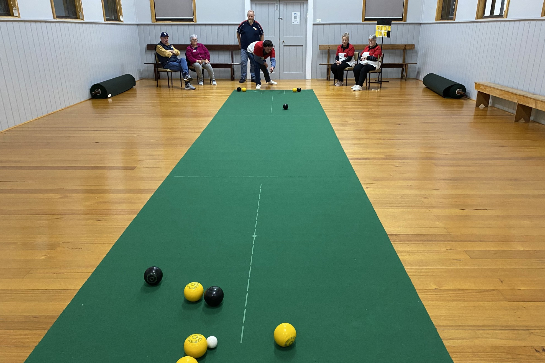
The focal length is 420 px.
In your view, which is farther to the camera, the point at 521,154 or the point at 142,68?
the point at 142,68

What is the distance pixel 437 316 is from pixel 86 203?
282 cm

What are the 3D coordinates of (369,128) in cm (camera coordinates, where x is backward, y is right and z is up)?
(-613, 141, 77)

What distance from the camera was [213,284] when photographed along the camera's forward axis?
7.83ft

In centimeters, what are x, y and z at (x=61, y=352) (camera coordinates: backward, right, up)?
(-191, -95, -77)

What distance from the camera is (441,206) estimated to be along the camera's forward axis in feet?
11.3

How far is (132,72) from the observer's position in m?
11.1

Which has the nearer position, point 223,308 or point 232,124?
point 223,308

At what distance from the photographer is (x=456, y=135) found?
5680 millimetres

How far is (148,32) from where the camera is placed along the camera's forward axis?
37.7 ft

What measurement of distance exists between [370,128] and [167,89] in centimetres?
585

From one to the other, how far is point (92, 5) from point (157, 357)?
8782mm

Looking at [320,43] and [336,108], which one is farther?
[320,43]

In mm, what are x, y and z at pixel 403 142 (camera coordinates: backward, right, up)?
(-5341, 1654, 492)

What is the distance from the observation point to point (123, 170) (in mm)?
4330

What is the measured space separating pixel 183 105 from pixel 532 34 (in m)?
5.87

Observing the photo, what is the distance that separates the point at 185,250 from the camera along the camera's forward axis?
108 inches

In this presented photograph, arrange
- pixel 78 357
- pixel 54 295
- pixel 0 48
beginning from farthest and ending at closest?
1. pixel 0 48
2. pixel 54 295
3. pixel 78 357

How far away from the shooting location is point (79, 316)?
84.8 inches

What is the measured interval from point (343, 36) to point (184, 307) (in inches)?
362

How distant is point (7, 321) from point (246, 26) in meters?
9.50

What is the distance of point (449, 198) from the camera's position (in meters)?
3.62

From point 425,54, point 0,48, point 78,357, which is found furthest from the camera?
point 425,54
